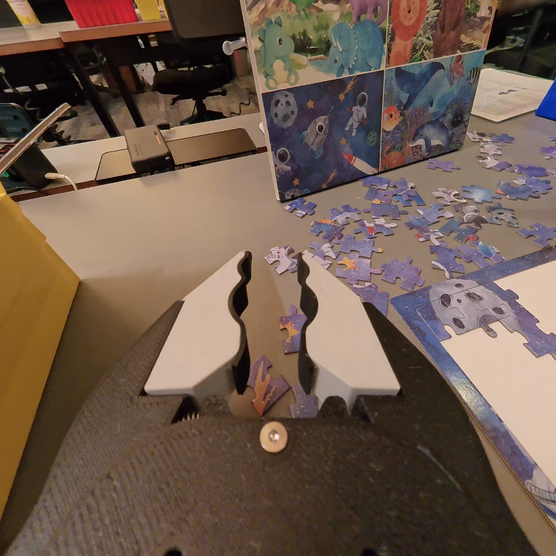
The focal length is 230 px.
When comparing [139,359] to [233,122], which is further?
[233,122]

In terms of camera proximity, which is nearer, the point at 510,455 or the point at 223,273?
the point at 223,273

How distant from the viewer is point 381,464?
1.82 inches

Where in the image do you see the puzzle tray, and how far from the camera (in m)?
[421, 340], 0.180 m

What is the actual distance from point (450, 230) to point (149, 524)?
0.309 m

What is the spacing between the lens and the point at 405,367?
0.069 metres

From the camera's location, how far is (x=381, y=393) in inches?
2.48

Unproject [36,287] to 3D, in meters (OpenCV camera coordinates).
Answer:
(-0.183, 0.007, 0.177)

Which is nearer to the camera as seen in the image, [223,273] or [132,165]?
[223,273]

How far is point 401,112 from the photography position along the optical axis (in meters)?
0.294

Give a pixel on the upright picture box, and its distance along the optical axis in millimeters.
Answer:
(346, 126), 277 millimeters

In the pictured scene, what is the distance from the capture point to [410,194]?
0.290m

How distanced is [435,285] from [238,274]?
18.8cm

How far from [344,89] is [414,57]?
95mm

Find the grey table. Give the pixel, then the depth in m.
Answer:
[150,228], 0.278 m

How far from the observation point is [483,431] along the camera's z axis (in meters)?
0.143

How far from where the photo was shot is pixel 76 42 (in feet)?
3.444

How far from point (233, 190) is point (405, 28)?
0.257m

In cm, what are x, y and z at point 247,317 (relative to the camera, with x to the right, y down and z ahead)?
(-2.6, 3.4, 20.0)

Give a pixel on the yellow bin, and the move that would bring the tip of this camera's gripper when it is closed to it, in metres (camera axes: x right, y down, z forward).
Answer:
(27, 285), offset (-0.181, 0.020, 0.016)

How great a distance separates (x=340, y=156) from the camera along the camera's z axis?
29.2 centimetres
